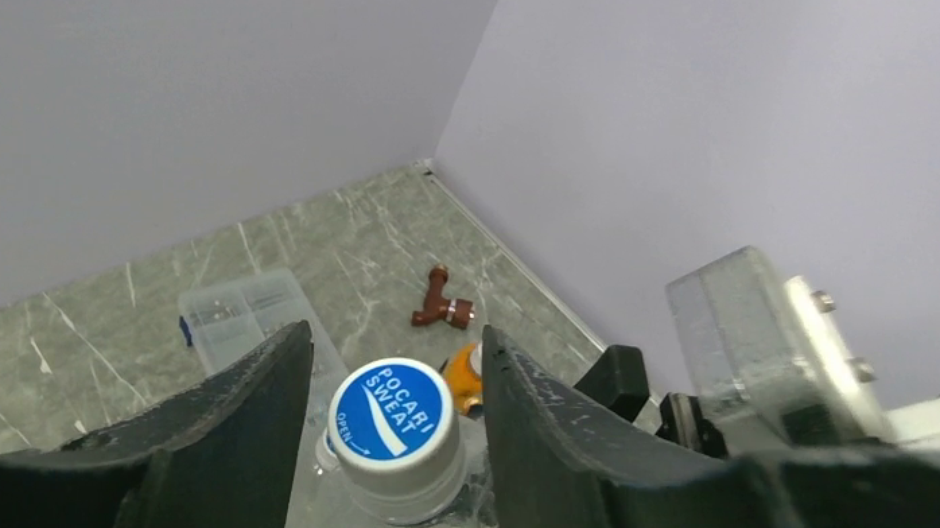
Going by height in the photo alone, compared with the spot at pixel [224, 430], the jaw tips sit higher.
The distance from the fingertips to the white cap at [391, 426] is 2.7 cm.
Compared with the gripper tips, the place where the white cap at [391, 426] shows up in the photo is lower.
